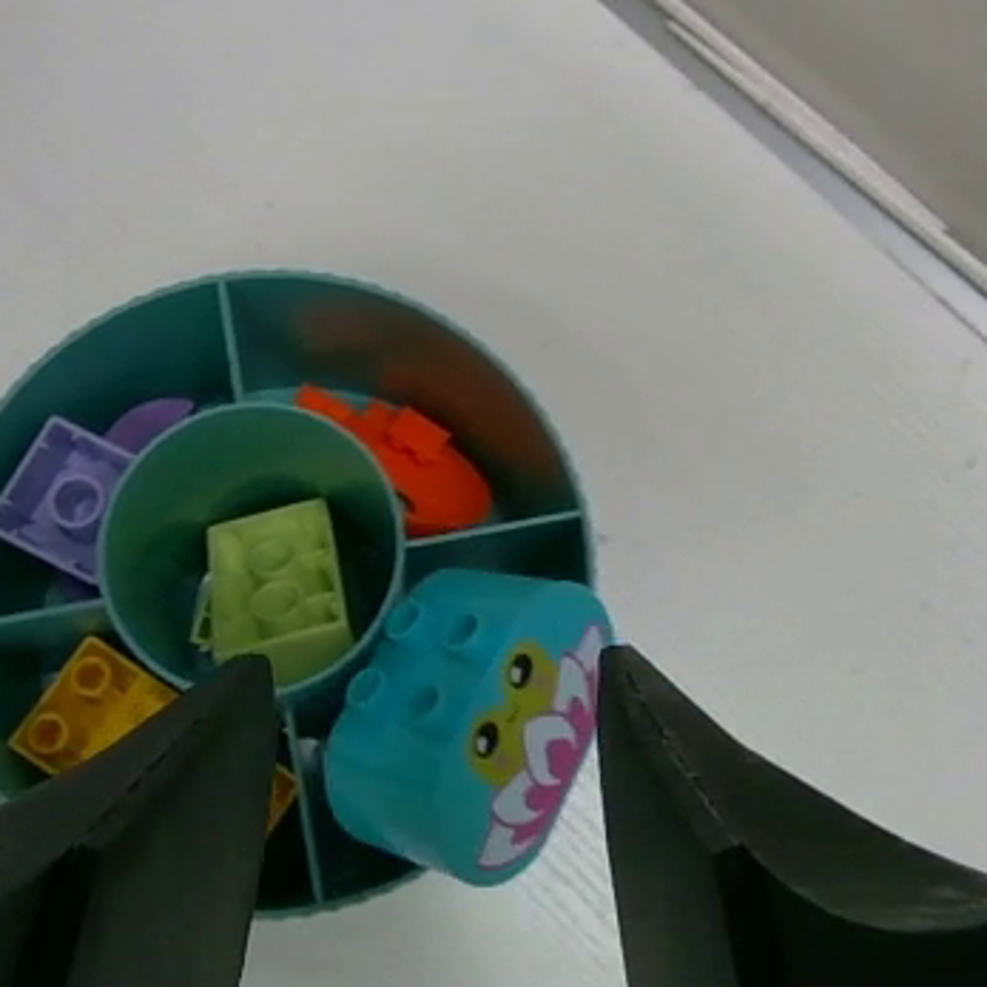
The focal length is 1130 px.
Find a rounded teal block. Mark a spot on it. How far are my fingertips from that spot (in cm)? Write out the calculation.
Where the fingertips would meet: at (435, 677), depth ≈ 14.9 cm
Rounded teal block: at (465, 729), depth ≈ 21.1 cm
Forward = object depth − fingertip depth = 21.1 − 14.9 = 6.2 cm
Right of the fingertips ≈ 0.3 cm
Down from the fingertips ≈ 1.8 cm
Distance = √(forward² + right² + down²) = √(6.2² + 0.3² + 1.8²) = 6.5 cm
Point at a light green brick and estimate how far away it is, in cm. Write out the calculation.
Location: (277, 587)
Opposite edges: (197, 613), (342, 584)
Apparent span = √((342 − 197)² + (613 − 584)²) = 148 px
True span ≈ 3.7 cm
Distance from the camera = focal length × true span / apparent span = 1130 × 3.7 / 148 = 28.2 cm
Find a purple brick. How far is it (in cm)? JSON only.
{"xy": [58, 502], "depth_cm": 26.9}
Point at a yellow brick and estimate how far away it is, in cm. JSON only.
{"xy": [86, 703], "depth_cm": 26.5}
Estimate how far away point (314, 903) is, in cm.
23.9
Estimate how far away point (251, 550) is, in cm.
27.5
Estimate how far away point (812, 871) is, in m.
0.08
